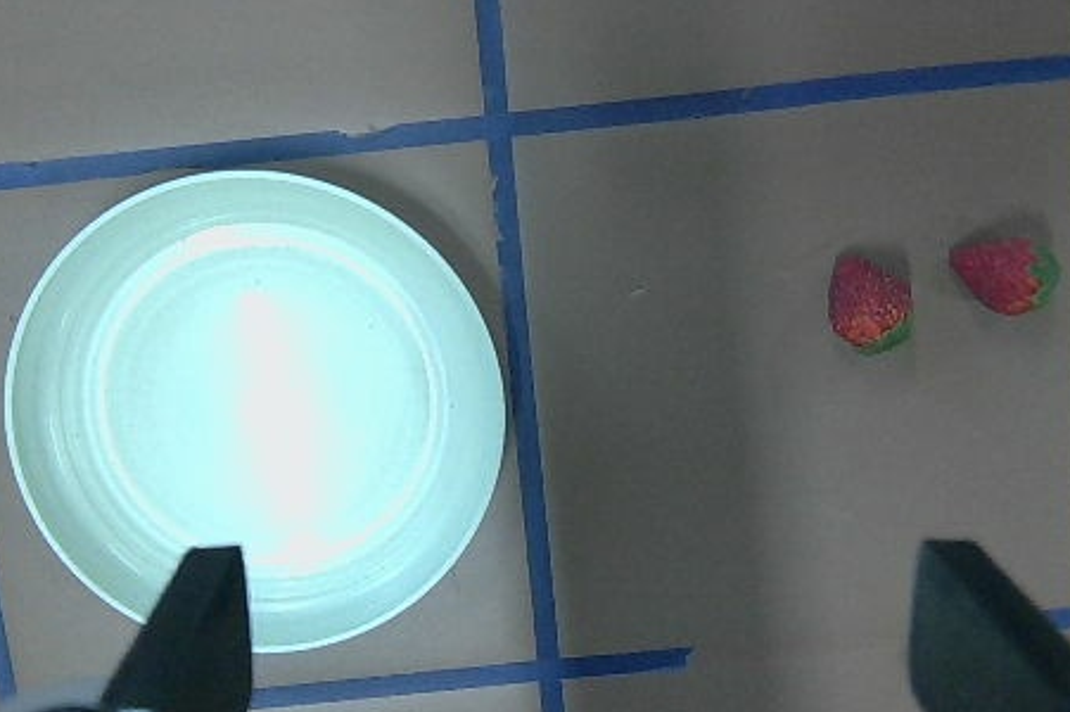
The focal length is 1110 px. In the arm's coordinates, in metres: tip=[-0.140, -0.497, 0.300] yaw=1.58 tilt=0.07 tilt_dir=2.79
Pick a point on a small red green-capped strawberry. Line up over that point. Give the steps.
Small red green-capped strawberry: at (867, 295)
Where the gripper would land: (526, 297)
Error right in the image ≈ 0.133 m
Error up in the image ≈ 0.002 m
Image right, in the arm's axes = (cos(yaw), sin(yaw)) = (cos(1.58), sin(1.58)) = (-0.009, 1.000)
Image up, in the arm's axes = (-sin(yaw), cos(yaw)) = (-1.000, -0.009)
Move = error right × image right + error up × image up = 0.133 × (-0.009, 1.000) + 0.002 × (-1.000, -0.009) = (-0.003, 0.133) m
Goal = tip + move = (-0.140, -0.497) + (-0.003, 0.133) = (-0.143, -0.364) m
Distance to move = √((-0.003)² + 0.133²) = 0.133 m
Lined up to begin with (within 0.02 m)? 0.133 ≥ 0.02, so no
